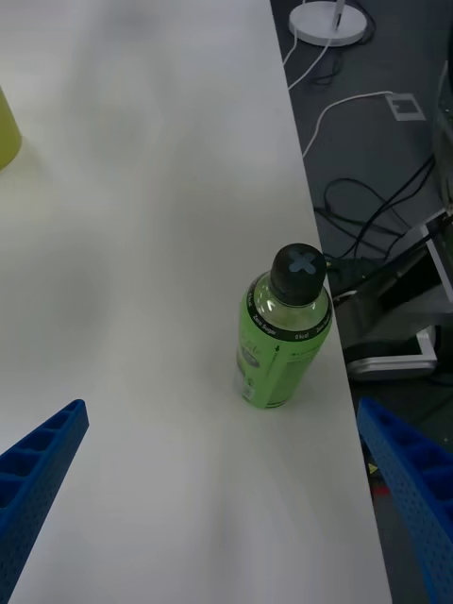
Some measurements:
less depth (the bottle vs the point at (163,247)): The bottle
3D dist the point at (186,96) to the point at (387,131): 145 centimetres
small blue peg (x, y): No small blue peg visible
